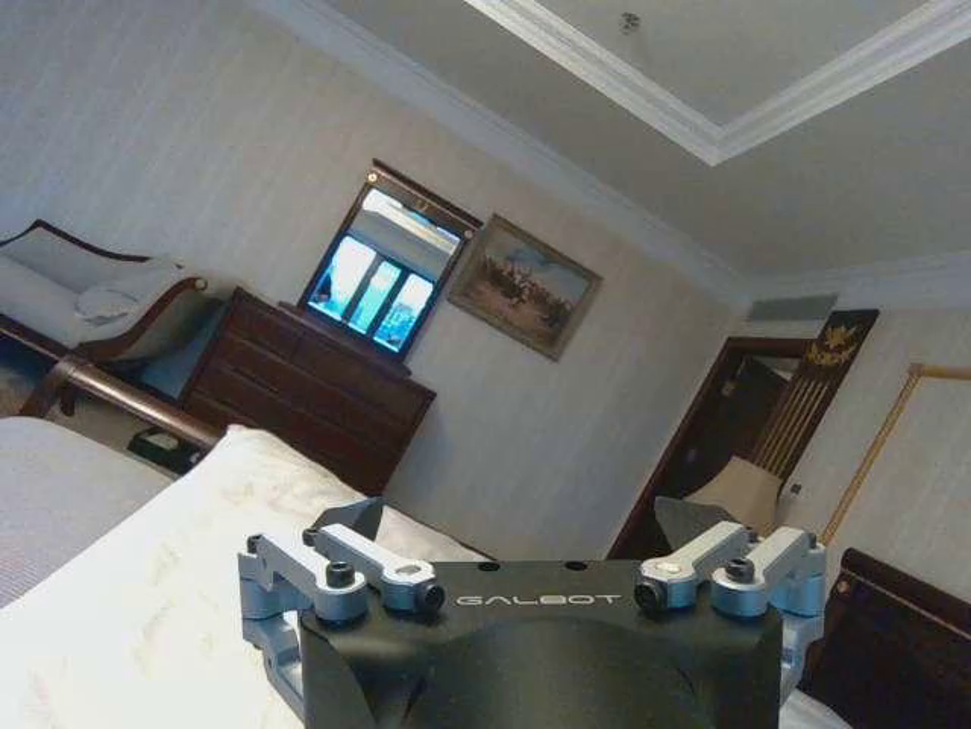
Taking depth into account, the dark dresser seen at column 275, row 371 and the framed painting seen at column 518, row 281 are 152.1 centimeters apart.
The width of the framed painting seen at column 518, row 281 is 80.3 centimeters.
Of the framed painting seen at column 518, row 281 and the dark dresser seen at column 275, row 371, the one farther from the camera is the framed painting.
